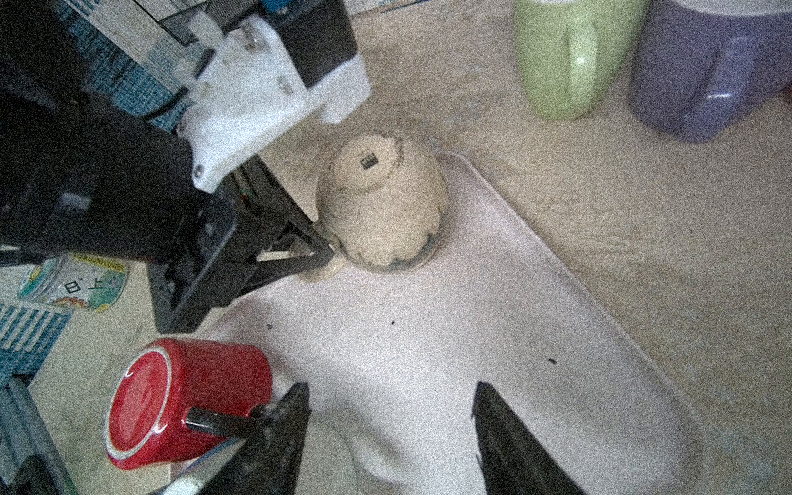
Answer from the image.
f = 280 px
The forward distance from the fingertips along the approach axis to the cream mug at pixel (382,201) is 0.103 m.
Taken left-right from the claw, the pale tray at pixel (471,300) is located 0.065 m to the right.
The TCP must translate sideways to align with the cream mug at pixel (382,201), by 0.004 m to the left.
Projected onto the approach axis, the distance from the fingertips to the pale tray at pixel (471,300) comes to 0.114 m.
